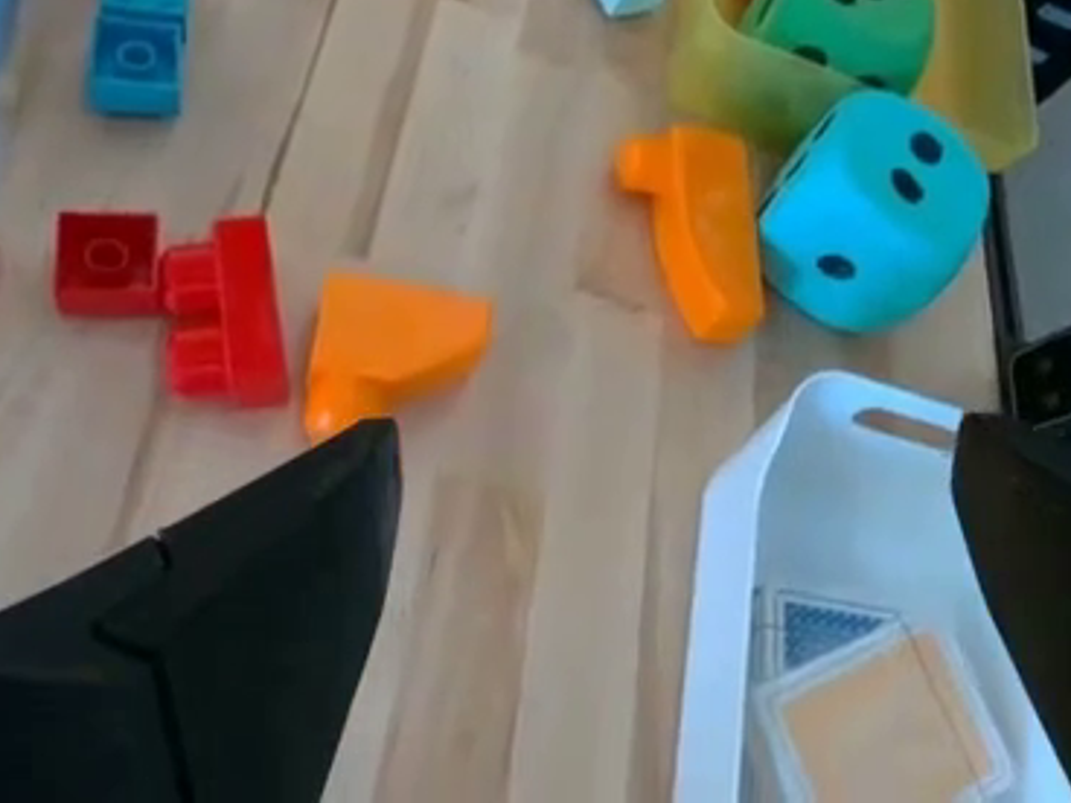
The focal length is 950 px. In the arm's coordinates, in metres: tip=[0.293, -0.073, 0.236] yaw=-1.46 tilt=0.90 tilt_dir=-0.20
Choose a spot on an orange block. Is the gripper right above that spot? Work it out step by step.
Orange block: pixel (685, 164)
Where the gripper would land: (366, 674)
Error right in the image ≈ 0.115 m
Error up in the image ≈ 0.217 m
Image right, in the arm's axes = (cos(yaw), sin(yaw)) = (cos(-1.46), sin(-1.46)) = (0.111, -0.994)
Image up, in the arm's axes = (-sin(yaw), cos(yaw)) = (0.994, 0.111)
Move = error right × image right + error up × image up = 0.115 × (0.111, -0.994) + 0.217 × (0.994, 0.111) = (0.228, -0.090) m
Target = tip + move = (0.293, -0.073) + (0.228, -0.090) = (0.521, -0.163) m
Distance to move = √(0.228² + (-0.090)²) = 0.245 m
Lined up (within 0.02 m)? 0.245 ≥ 0.02, so no
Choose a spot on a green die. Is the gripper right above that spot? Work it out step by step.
Green die: pixel (839, 7)
Where the gripper would land: (366, 674)
Error right in the image ≈ 0.174 m
Error up in the image ≈ 0.287 m
Image right, in the arm's axes = (cos(yaw), sin(yaw)) = (cos(-1.46), sin(-1.46)) = (0.111, -0.994)
Image up, in the arm's axes = (-sin(yaw), cos(yaw)) = (0.994, 0.111)
Move = error right × image right + error up × image up = 0.174 × (0.111, -0.994) + 0.287 × (0.994, 0.111) = (0.305, -0.141) m
Target = tip + move = (0.293, -0.073) + (0.305, -0.141) = (0.598, -0.214) m
Distance to move = √(0.305² + (-0.141)²) = 0.336 m
Lined up (within 0.02 m)? 0.336 ≥ 0.02, so no
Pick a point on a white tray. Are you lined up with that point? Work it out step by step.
White tray: pixel (827, 507)
Where the gripper would land: (366, 674)
Error right in the image ≈ 0.180 m
Error up in the image ≈ 0.069 m
Image right, in the arm's axes = (cos(yaw), sin(yaw)) = (cos(-1.46), sin(-1.46)) = (0.111, -0.994)
Image up, in the arm's axes = (-sin(yaw), cos(yaw)) = (0.994, 0.111)
Move = error right × image right + error up × image up = 0.180 × (0.111, -0.994) + 0.069 × (0.994, 0.111) = (0.089, -0.171) m
Target = tip + move = (0.293, -0.073) + (0.089, -0.171) = (0.382, -0.244) m
Distance to move = √(0.089² + (-0.171)²) = 0.193 m
Lined up (within 0.02 m)? 0.193 ≥ 0.02, so no
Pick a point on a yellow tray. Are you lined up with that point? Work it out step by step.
Yellow tray: pixel (743, 85)
Where the gripper would land: (366, 674)
Error right in the image ≈ 0.144 m
Error up in the image ≈ 0.265 m
Image right, in the arm's axes = (cos(yaw), sin(yaw)) = (cos(-1.46), sin(-1.46)) = (0.111, -0.994)
Image up, in the arm's axes = (-sin(yaw), cos(yaw)) = (0.994, 0.111)
Move = error right × image right + error up × image up = 0.144 × (0.111, -0.994) + 0.265 × (0.994, 0.111) = (0.279, -0.114) m
Target = tip + move = (0.293, -0.073) + (0.279, -0.114) = (0.572, -0.187) m
Distance to move = √(0.279² + (-0.114)²) = 0.301 m
Lined up (within 0.02 m)? 0.301 ≥ 0.02, so no
